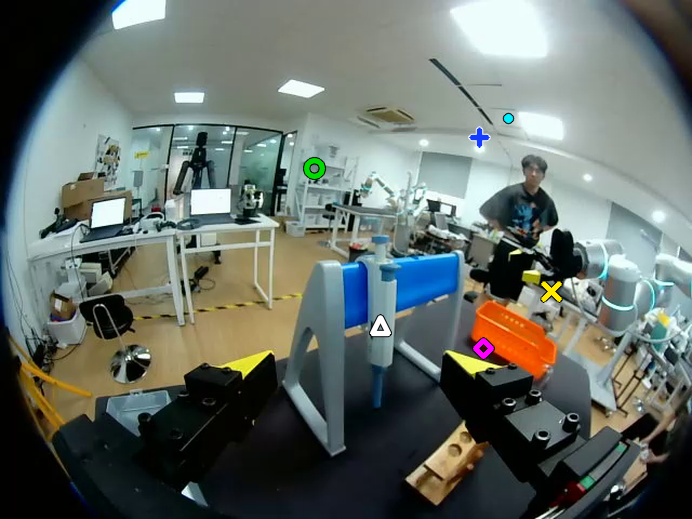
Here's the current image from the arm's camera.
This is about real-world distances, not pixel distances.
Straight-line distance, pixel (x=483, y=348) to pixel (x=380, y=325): 0.51 meters.
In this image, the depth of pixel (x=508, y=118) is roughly 2.13 meters.
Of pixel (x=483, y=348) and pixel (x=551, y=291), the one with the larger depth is pixel (x=551, y=291).
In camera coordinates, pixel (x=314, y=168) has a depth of 4.39 meters.
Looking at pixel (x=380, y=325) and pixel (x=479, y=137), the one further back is pixel (x=479, y=137).
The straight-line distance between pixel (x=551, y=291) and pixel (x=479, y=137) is 3.24 meters.
